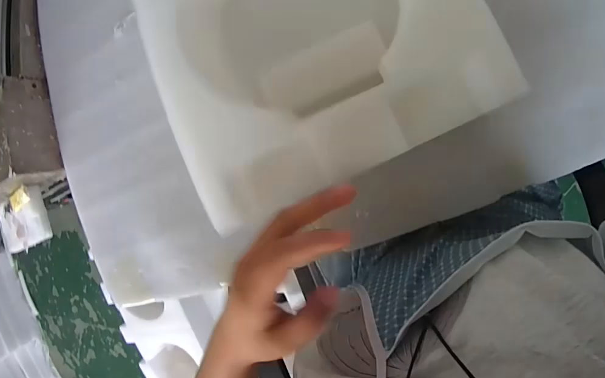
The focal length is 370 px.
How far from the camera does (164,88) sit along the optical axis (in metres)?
0.27

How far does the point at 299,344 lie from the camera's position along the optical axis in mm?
221

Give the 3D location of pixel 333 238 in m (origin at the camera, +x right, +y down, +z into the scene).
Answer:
(0.016, 0.027, 0.199)

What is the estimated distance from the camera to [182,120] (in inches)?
10.66

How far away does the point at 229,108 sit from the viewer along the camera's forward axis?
0.26m

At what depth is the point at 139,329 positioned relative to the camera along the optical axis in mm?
901

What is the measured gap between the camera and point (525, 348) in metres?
0.15

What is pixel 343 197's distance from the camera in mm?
221

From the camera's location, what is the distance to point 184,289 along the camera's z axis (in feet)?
1.37

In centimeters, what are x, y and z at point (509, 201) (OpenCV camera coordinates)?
(26.4, 2.1, 42.7)

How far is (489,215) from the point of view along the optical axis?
406 mm
